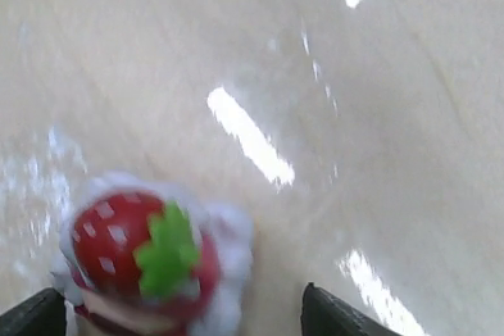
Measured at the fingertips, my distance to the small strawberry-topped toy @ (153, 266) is 2.4 in.
